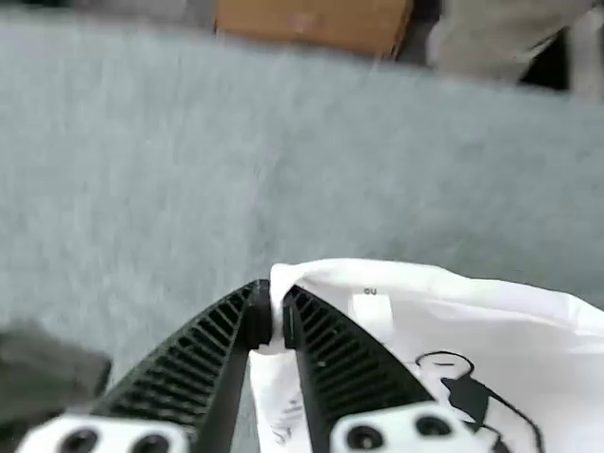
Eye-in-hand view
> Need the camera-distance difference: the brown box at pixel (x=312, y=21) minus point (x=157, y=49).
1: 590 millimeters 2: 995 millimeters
1
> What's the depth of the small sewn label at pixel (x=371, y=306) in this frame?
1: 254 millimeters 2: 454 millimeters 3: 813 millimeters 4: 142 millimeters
4
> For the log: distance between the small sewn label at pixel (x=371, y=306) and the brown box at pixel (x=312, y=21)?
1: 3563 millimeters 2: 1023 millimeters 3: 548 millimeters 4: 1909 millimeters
2
